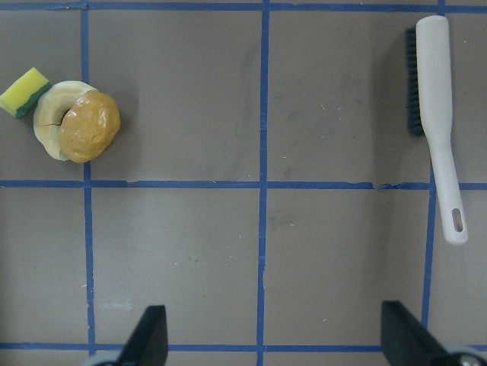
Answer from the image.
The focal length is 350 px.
Along the gripper's pointing direction, the sponge lies ahead of the fingertips by 11.3 inches.
Measured against the claw, the sponge lies left.
In the wrist camera image, pointing straight at the sponge requires the gripper to move up.
